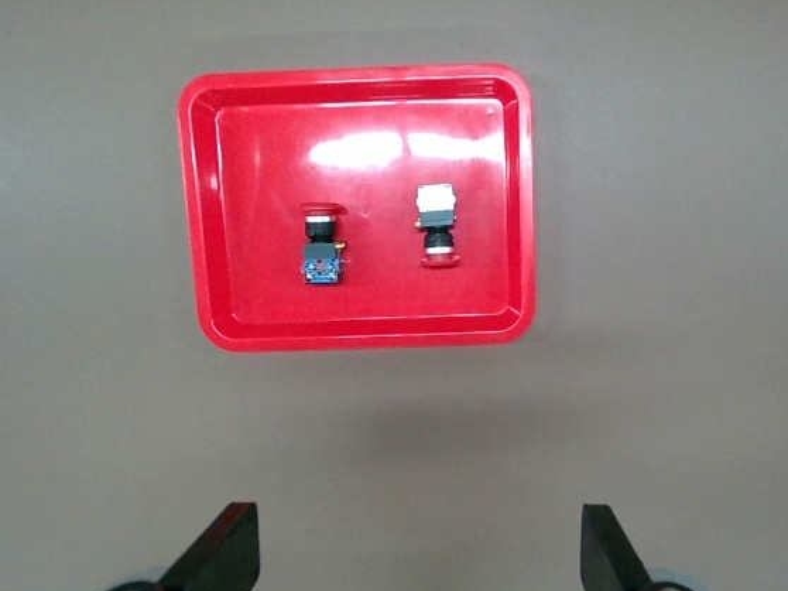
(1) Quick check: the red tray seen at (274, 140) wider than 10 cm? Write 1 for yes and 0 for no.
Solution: 1
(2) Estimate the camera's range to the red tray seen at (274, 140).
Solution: 21.3 in
